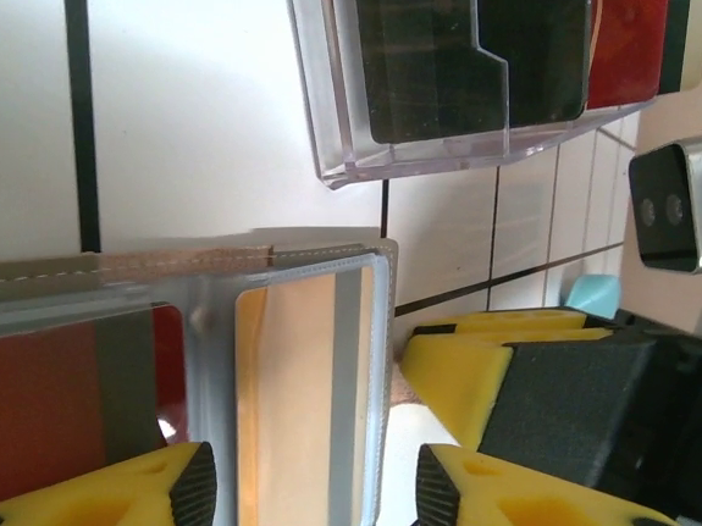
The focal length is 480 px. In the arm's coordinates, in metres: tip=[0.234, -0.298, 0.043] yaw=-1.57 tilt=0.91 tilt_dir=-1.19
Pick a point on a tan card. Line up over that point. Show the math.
Tan card: pixel (299, 409)
Going straight down, the gripper lands at: (236, 430)
Gap right in the image ≈ 0.021 m
Gap up in the image ≈ -0.002 m
Image right, in the arm's axes = (cos(yaw), sin(yaw)) = (cos(-1.57), sin(-1.57)) = (0.001, -1.000)
Image up, in the arm's axes = (-sin(yaw), cos(yaw)) = (1.000, 0.001)
Move = gap right * image right + gap up * image up = 0.021 * (0.001, -1.000) + (-0.002) * (1.000, 0.001) = (-0.002, -0.021) m
Target = tip + move = (0.234, -0.298) + (-0.002, -0.021) = (0.232, -0.319) m
Distance to move = sqrt((-0.002)^2 + (-0.021)^2) = 0.021 m
Lined up already (within 0.02 m)? 0.021 >= 0.02, so no
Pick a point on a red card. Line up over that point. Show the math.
Red card: pixel (31, 409)
Going straight down, the gripper lands at: (236, 430)
Gap right in the image ≈ -0.041 m
Gap up in the image ≈ 0.018 m
Image right, in the arm's axes = (cos(yaw), sin(yaw)) = (cos(-1.57), sin(-1.57)) = (0.001, -1.000)
Image up, in the arm's axes = (-sin(yaw), cos(yaw)) = (1.000, 0.001)
Move = gap right * image right + gap up * image up = -0.041 * (0.001, -1.000) + 0.018 * (1.000, 0.001) = (0.018, 0.041) m
Target = tip + move = (0.234, -0.298) + (0.018, 0.041) = (0.252, -0.257) m
Distance to move = sqrt(0.018^2 + 0.041^2) = 0.045 m
Lined up already (within 0.02 m)? 0.045 >= 0.02, so no
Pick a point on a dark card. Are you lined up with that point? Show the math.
Dark card: pixel (470, 68)
Going straight down, the gripper lands at: (236, 430)
Gap right in the image ≈ 0.051 m
Gap up in the image ≈ 0.082 m
Image right, in the arm's axes = (cos(yaw), sin(yaw)) = (cos(-1.57), sin(-1.57)) = (0.001, -1.000)
Image up, in the arm's axes = (-sin(yaw), cos(yaw)) = (1.000, 0.001)
Move = gap right * image right + gap up * image up = 0.051 * (0.001, -1.000) + 0.082 * (1.000, 0.001) = (0.082, -0.051) m
Target = tip + move = (0.234, -0.298) + (0.082, -0.051) = (0.316, -0.349) m
Distance to move = sqrt(0.082^2 + (-0.051)^2) = 0.097 m
Lined up (within 0.02 m)? 0.097 >= 0.02, so no
